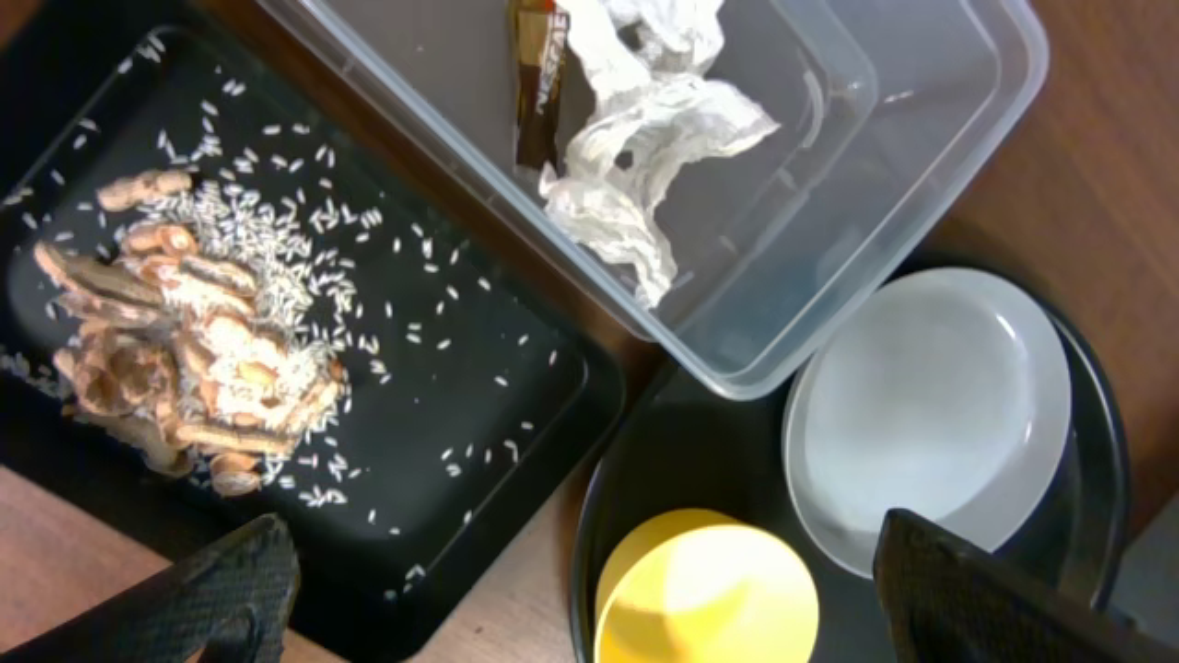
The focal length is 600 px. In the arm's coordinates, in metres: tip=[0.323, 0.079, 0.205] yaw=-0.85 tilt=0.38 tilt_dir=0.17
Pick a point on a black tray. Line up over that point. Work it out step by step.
Black tray: at (693, 453)
Spot straight below the gripper: (504, 343)
Error right in the picture: about 0.104 m
Error up in the picture: about -0.065 m
Picture right, in the arm's axes = (cos(yaw), sin(yaw)) = (cos(-0.85), sin(-0.85)) = (0.660, -0.751)
Picture up, in the arm's axes = (-sin(yaw), cos(yaw)) = (0.751, 0.660)
Move = error right * picture right + error up * picture up = 0.104 * (0.660, -0.751) + (-0.065) * (0.751, 0.660) = (0.020, -0.121) m
Target = tip + move = (0.323, 0.079) + (0.020, -0.121) = (0.343, -0.042) m
Distance to move = sqrt(0.020^2 + (-0.121)^2) = 0.123 m
Lined up before moving (within 0.02 m)? 0.123 >= 0.02, so no
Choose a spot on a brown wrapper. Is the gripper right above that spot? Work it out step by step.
Brown wrapper: at (549, 30)
Spot straight below the gripper: (504, 343)
Error right in the picture: about 0.017 m
Error up in the picture: about 0.138 m
Picture right, in the arm's axes = (cos(yaw), sin(yaw)) = (cos(-0.85), sin(-0.85)) = (0.660, -0.751)
Picture up, in the arm's axes = (-sin(yaw), cos(yaw)) = (0.751, 0.660)
Move = error right * picture right + error up * picture up = 0.017 * (0.660, -0.751) + 0.138 * (0.751, 0.660) = (0.115, 0.078) m
Target = tip + move = (0.323, 0.079) + (0.115, 0.078) = (0.438, 0.157) m
Distance to move = sqrt(0.115^2 + 0.078^2) = 0.139 m
Lined up (within 0.02 m)? 0.139 >= 0.02, so no
